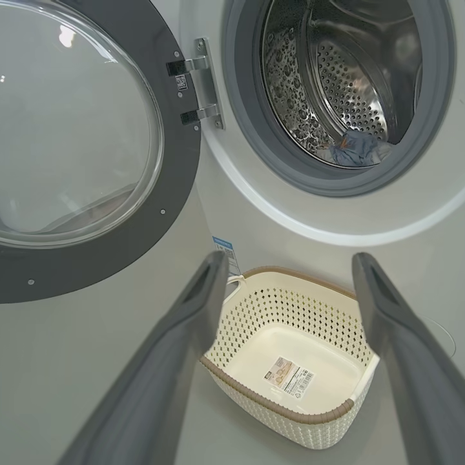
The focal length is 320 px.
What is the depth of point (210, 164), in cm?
60.2
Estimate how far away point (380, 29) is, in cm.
63.2
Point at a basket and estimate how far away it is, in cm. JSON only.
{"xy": [291, 360], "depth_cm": 62.0}
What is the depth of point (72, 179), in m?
0.393
